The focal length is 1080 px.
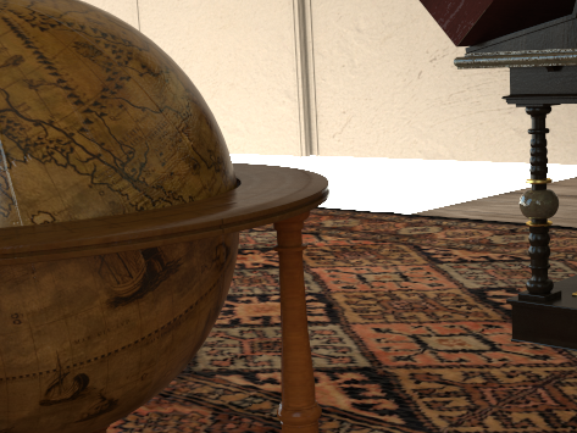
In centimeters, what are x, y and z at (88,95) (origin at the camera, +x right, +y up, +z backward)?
(-34, 20, -186)

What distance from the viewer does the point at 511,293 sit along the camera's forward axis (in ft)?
17.4

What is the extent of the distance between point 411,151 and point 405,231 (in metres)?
5.16

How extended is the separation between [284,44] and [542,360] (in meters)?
9.74

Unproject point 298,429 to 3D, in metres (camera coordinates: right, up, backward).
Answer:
(0.02, -0.44, -2.23)

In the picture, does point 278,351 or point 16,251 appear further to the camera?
point 278,351

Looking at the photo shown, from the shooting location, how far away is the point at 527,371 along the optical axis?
13.2ft

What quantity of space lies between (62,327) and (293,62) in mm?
11746

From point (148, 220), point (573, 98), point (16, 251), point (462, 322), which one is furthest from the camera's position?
point (462, 322)

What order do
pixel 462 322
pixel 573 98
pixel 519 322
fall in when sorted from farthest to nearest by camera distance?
pixel 462 322 > pixel 519 322 > pixel 573 98

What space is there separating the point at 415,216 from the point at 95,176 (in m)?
6.24

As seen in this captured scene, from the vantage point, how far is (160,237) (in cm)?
168

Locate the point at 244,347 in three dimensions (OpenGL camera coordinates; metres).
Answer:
(-0.19, -0.56, -4.59)

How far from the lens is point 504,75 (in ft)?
37.3

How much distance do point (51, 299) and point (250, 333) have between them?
3028mm

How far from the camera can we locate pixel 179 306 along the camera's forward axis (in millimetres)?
1965

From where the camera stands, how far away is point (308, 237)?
7309 mm

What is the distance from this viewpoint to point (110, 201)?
183cm

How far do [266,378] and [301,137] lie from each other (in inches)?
374

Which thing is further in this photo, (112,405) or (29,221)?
(112,405)

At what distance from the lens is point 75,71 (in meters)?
1.88

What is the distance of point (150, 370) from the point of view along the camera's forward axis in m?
2.00

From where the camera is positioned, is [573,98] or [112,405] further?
[573,98]
